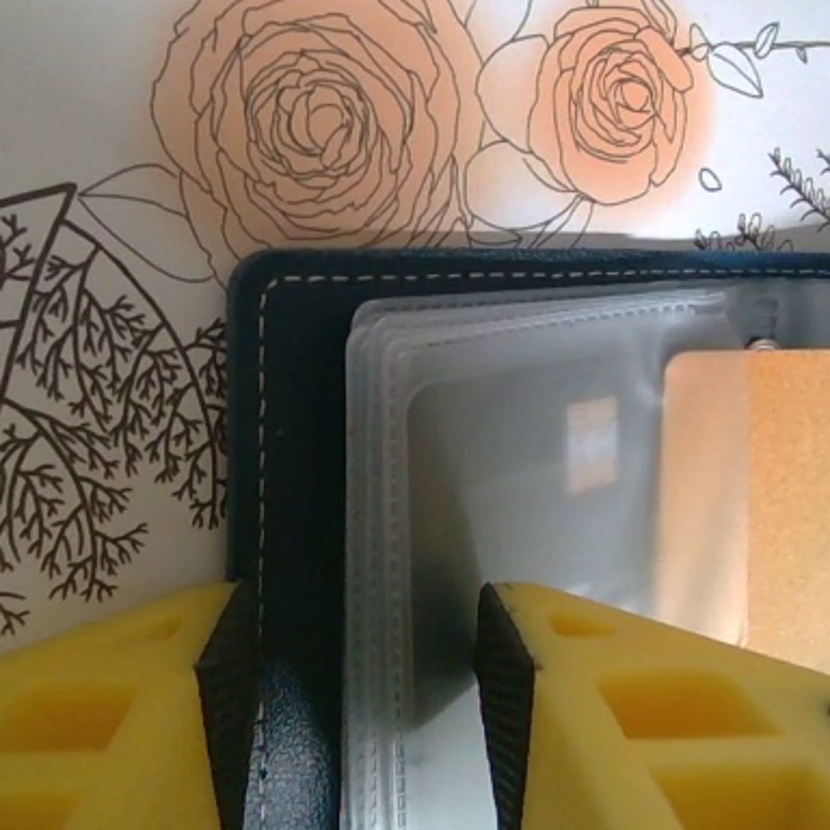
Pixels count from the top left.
[request] A tray lid slides in from the camera's right side. Which is hidden first: the card seen at (811, 506) or the sleeves seen at (357, 625)?
[reply] The card.
[request] If the goal is to get the card seen at (811, 506) nearer the photo's vertical midline, should I tap its left or right side?
[reply] Right.
